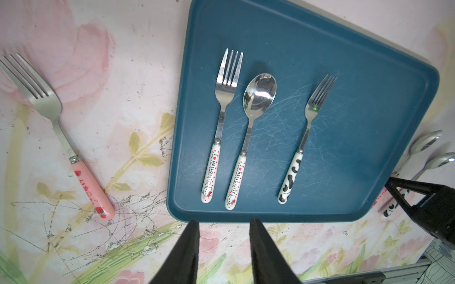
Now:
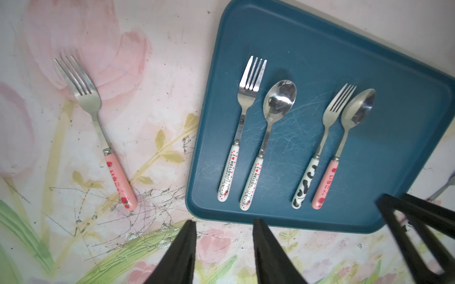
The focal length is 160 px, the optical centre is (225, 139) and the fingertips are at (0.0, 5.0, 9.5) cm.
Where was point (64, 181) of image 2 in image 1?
[28, 194]
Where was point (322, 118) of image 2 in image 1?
[305, 111]
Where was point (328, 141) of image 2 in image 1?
[311, 134]
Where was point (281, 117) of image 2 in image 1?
[262, 113]
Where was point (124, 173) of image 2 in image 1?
[97, 182]
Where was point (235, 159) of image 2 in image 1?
[216, 158]
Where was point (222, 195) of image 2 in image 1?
[206, 196]
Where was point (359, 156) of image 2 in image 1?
[342, 147]
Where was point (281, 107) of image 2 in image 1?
[261, 103]
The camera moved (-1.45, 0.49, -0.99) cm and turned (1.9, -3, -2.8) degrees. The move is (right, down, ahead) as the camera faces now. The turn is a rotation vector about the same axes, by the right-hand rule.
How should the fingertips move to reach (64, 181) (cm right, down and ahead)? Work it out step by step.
In image 1: (28, 194)
Lens distortion: small
Corrected for the turn = (28, 194) rotated by (-1.9, 3, 2.8) degrees = (44, 187)
Disparity in x = 44 − 64 = -20 px
Pixels from centre = 44 − 225 = -181 px
Depth = (focal length × move right − pixels from centre × move ahead) ÷ disparity = (160 × (-1.45) − (-181) × (-0.99)) ÷ (-20) = (-232 − 179.19) ÷ (-20) = -411.19 ÷ (-20) = 20.6 cm
Right of the camera ≈ -20.8 cm
Down from the camera ≈ 5.2 cm
Offset = (right, down, depth) − fingertips = (-20.8, 5.2, 20.6) − (0.0, 5.0, 9.5) = (-20.8, 0.2, 11.1) cm
Between the fingers? no
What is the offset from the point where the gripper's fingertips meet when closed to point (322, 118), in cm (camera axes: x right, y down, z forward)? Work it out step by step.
In image 1: (305, 111)
Lens distortion: small
Corrected for the turn = (305, 111) rotated by (-1.9, 3, 2.8) degrees = (317, 120)
Disparity in x = 317 − 322 = -5 px, too small to triangulate
Depth by eye ≈ 22.0 cm
Right of the camera ≈ 13.5 cm
Down from the camera ≈ -2.6 cm
Offset = (right, down, depth) − fingertips = (13.5, -2.6, 22.0) − (0.0, 5.0, 9.5) = (13.5, -7.6, 12.5) cm
Between the fingers? no
